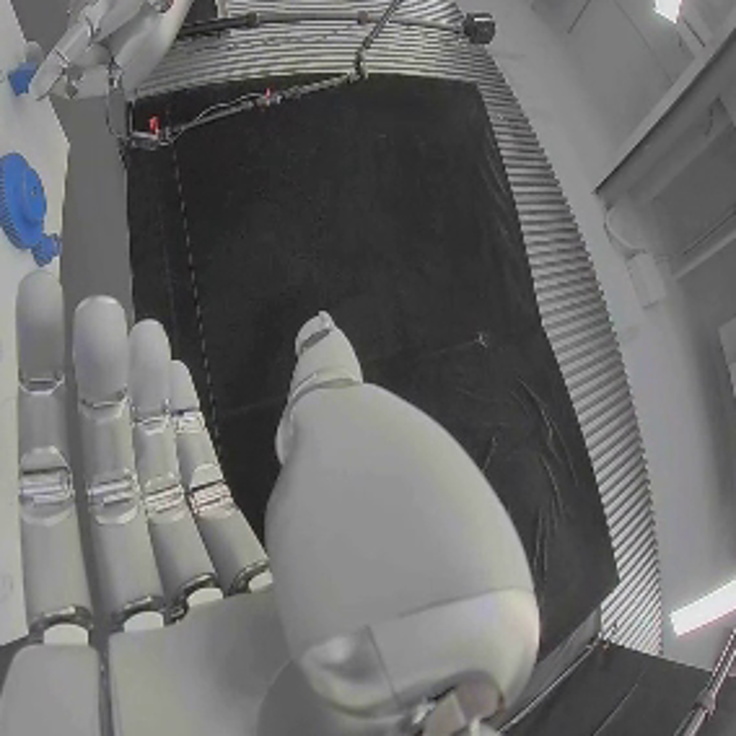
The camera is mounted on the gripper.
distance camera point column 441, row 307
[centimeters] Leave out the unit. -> 112.9
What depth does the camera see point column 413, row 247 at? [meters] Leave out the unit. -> 1.107
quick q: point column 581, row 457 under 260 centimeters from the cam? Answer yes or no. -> yes
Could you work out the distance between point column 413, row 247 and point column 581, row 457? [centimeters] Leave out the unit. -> 93.0
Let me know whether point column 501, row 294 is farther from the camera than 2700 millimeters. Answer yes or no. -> no
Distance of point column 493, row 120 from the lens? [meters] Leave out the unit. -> 1.495
